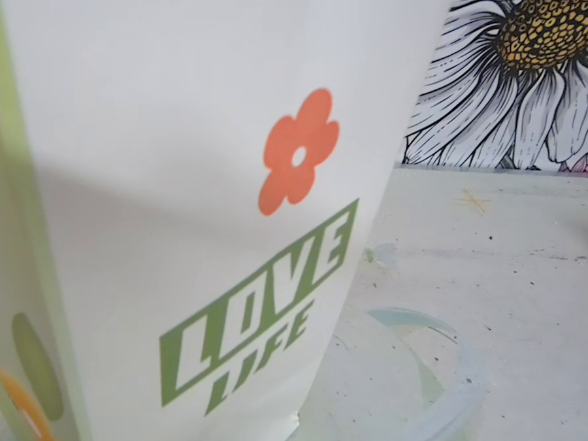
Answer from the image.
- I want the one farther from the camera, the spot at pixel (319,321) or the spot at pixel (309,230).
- That's the spot at pixel (319,321).
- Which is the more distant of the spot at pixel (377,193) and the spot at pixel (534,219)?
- The spot at pixel (534,219) is deeper.
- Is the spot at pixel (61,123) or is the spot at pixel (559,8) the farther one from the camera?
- The farther one is the spot at pixel (559,8).
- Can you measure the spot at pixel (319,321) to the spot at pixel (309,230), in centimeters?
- 5.3 centimetres
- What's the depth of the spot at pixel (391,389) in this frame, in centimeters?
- Roughly 26.0 centimetres from the viewpoint.
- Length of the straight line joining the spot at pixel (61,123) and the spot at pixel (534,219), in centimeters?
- Just about 45.9 centimetres.
